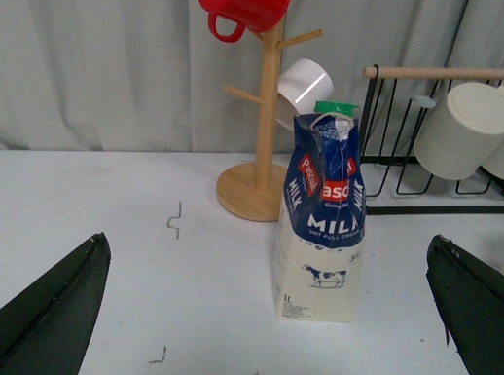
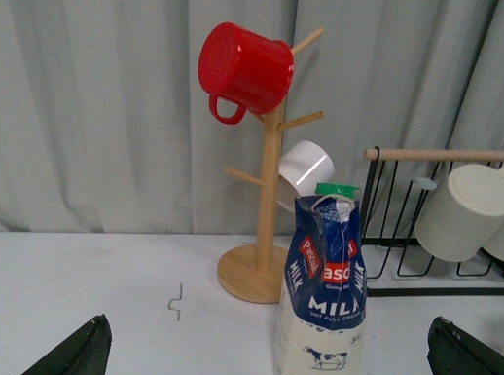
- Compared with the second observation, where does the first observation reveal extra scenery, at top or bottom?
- bottom
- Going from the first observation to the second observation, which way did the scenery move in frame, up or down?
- down
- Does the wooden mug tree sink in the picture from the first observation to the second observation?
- yes
